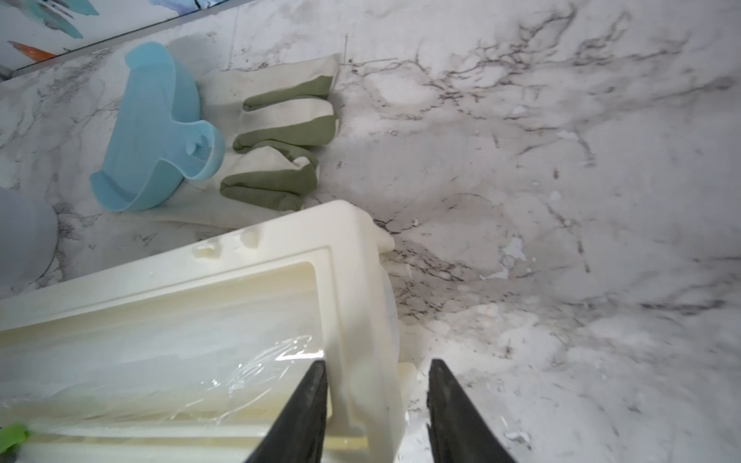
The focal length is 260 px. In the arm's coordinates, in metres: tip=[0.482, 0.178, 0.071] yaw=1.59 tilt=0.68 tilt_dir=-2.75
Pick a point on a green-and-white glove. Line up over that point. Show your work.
Green-and-white glove: pixel (280, 132)
Going straight down, the gripper lands at: (373, 377)
Gap right in the image ≈ -0.092 m
Gap up in the image ≈ 0.135 m
Image right, in the arm's axes = (cos(yaw), sin(yaw)) = (cos(1.59), sin(1.59)) = (-0.019, 1.000)
Image up, in the arm's axes = (-sin(yaw), cos(yaw)) = (-1.000, -0.019)
Move = gap right × image right + gap up × image up = -0.092 × (-0.019, 1.000) + 0.135 × (-1.000, -0.019) = (-0.133, -0.095) m
Target = tip + move = (0.482, 0.178) + (-0.133, -0.095) = (0.349, 0.083) m
Distance to move = √((-0.133)² + (-0.095)²) = 0.163 m
Lined up before the move (within 0.02 m)? 0.163 ≥ 0.02, so no
